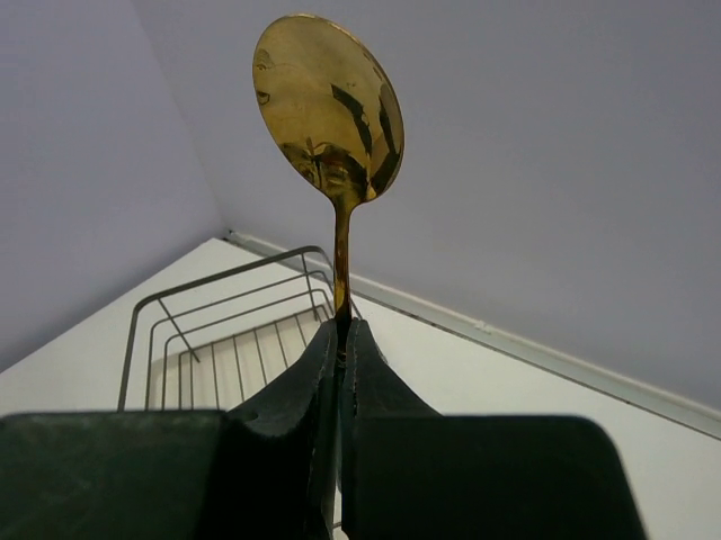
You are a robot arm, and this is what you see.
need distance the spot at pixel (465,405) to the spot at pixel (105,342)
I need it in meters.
0.584 m
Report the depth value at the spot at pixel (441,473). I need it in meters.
0.031 m
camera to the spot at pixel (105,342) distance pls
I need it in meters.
0.727 m
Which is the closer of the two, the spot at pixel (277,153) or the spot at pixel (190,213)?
the spot at pixel (277,153)
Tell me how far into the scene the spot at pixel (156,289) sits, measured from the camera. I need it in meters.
0.830 m
